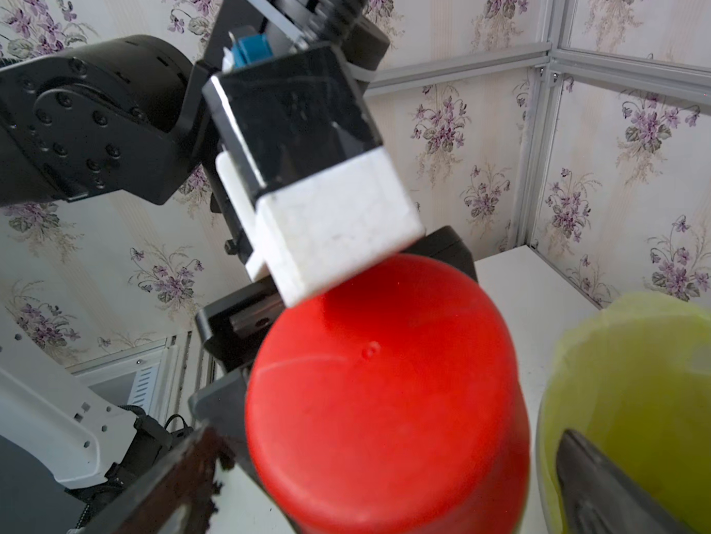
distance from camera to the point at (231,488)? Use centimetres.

The point at (231,488) has a depth from the camera of 50.3 cm.

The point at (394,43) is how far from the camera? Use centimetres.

From where the picture was taken, the point at (394,43) is about 55.1 cm away.

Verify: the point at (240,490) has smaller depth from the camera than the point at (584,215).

Yes

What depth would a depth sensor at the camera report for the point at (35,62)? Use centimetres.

Relative to the camera, the point at (35,62) sits at a depth of 14.6 cm.

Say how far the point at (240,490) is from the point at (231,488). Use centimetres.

A string stretched from the point at (240,490) to the point at (231,488) would measure 1.4 cm.

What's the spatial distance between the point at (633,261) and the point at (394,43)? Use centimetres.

The point at (394,43) lies at a distance from the point at (633,261) of about 53.5 cm.

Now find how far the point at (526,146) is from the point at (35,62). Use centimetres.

As the crow flies, the point at (35,62) to the point at (526,146) is 76.1 cm.

